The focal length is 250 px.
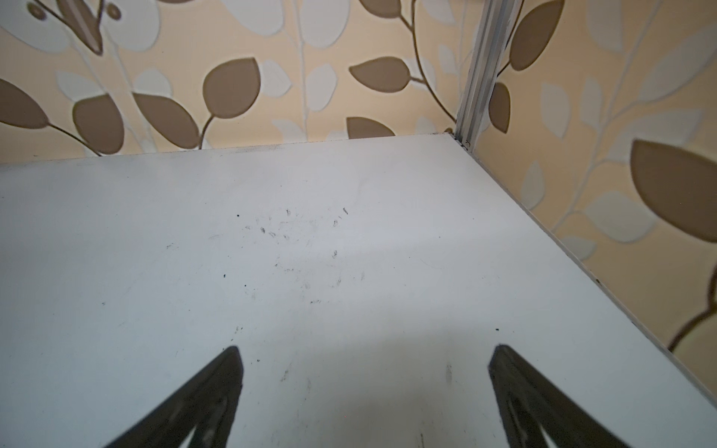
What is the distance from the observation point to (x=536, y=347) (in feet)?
0.657

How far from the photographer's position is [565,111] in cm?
29.2

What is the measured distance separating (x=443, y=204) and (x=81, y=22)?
0.543 m

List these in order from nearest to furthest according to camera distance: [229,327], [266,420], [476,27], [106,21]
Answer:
1. [266,420]
2. [229,327]
3. [106,21]
4. [476,27]

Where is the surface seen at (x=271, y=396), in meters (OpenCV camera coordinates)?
(-0.062, 0.112, 0.171)

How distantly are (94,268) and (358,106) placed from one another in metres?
0.433

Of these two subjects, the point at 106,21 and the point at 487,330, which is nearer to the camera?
the point at 487,330

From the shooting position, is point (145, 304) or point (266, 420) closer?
point (266, 420)

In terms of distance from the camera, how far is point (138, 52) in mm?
372

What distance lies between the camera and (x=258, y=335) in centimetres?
20.1

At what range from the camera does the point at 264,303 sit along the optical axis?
0.222 metres

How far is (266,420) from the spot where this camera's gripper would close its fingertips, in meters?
0.114

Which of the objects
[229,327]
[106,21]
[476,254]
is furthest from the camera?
[106,21]

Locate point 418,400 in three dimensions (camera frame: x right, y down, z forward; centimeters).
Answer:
(3.8, 11.4, 17.1)

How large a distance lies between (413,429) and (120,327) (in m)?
0.238

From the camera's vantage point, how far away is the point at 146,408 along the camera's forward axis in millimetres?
165

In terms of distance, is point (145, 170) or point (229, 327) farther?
point (145, 170)

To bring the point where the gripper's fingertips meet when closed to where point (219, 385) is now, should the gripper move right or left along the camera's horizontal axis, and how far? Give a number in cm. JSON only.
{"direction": "left", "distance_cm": 4.8}

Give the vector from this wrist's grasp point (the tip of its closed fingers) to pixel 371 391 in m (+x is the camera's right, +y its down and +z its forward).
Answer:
(0.006, 0.060, 0.079)

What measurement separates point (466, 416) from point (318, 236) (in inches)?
7.80

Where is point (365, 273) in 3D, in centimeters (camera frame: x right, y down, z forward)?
(0.3, 4.9, 25.0)

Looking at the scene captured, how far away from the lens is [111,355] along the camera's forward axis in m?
0.189

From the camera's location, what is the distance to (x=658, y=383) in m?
0.186

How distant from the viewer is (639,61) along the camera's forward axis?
0.218 metres

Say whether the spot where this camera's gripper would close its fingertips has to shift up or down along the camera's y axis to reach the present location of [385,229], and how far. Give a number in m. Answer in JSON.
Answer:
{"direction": "up", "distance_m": 0.041}

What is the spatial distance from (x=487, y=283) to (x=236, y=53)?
1.548 feet

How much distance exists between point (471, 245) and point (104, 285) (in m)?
0.369
